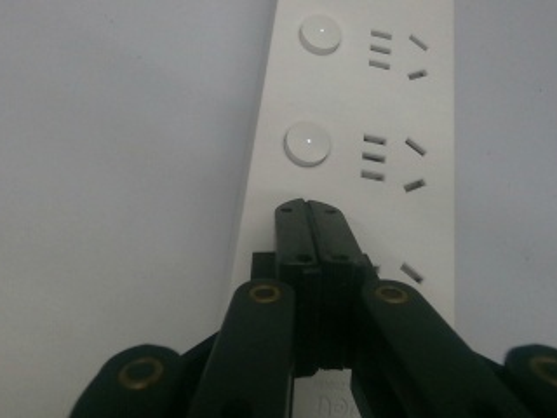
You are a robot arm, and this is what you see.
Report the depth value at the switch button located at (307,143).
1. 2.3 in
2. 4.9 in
2.
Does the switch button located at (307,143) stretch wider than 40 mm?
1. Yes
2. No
2.
